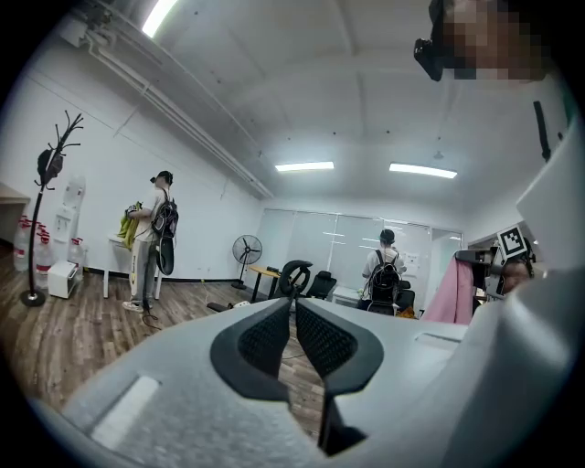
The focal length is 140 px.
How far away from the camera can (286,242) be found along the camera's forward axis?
12.223 ft

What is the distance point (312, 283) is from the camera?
10.395 ft

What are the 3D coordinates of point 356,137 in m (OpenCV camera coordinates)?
(1.379, -2.060, 2.505)

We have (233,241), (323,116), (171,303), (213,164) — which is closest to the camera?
(171,303)

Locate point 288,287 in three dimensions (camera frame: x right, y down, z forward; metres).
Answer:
(-0.018, 0.238, 0.563)

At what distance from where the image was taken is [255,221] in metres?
4.304

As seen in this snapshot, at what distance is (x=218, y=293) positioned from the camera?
266.2 centimetres

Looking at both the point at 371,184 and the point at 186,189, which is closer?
the point at 186,189

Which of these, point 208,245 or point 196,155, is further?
point 208,245

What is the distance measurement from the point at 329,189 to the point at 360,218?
1208 mm

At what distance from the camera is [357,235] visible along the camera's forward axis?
309.2cm

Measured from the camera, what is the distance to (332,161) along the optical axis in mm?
2315

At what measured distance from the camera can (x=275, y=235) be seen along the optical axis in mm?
3927

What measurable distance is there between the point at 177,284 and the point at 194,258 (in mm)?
691

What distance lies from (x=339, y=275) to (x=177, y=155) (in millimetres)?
4302

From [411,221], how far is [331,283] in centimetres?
241.3

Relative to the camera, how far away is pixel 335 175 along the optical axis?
3.755 m

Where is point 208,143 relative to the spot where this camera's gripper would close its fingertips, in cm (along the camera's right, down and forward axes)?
(-164.1, -177.1, 206.4)

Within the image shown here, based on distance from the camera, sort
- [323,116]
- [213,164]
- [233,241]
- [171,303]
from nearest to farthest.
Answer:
[171,303] < [323,116] < [213,164] < [233,241]

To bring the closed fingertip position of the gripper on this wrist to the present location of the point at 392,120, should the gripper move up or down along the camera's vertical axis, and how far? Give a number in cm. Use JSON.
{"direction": "up", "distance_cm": 217.2}

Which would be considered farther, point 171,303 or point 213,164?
point 213,164

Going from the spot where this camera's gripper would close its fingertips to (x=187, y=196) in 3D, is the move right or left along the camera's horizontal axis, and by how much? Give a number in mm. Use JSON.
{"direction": "left", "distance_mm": 2205}

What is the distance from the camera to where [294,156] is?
3.636 m

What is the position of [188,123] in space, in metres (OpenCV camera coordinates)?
(-1.793, -1.869, 1.665)

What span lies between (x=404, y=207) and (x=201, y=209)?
15.814ft

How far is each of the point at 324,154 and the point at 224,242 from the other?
351.2 centimetres

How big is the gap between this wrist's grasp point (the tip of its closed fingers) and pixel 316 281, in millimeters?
3165
